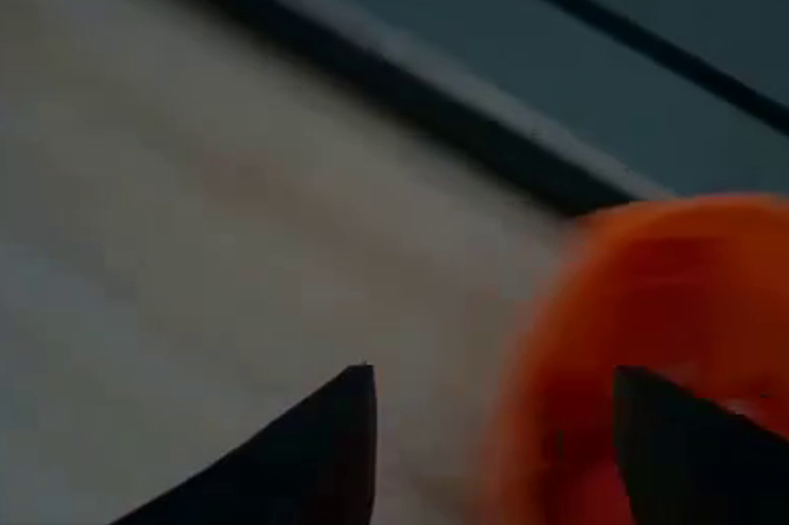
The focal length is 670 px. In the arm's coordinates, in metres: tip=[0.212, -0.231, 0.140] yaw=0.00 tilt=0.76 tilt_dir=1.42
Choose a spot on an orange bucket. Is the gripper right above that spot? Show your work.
Orange bucket: at (744, 294)
Where the gripper would land: (411, 484)
Error right in the picture ≈ 0.085 m
Error up in the picture ≈ 0.045 m
Picture right, in the arm's axes = (cos(yaw), sin(yaw)) = (cos(0.00), sin(0.00)) = (1.000, 0.000)
Picture up, in the arm's axes = (-sin(yaw), cos(yaw)) = (0.000, 1.000)
Move = error right × picture right + error up × picture up = 0.085 × (1.000, 0.000) + 0.045 × (0.000, 1.000) = (0.085, 0.045) m
Goal = tip + move = (0.212, -0.231) + (0.085, 0.045) = (0.297, -0.186) m
Length of the move = √(0.085² + 0.045²) = 0.096 m
Lined up (within 0.02 m)? 0.096 ≥ 0.02, so no
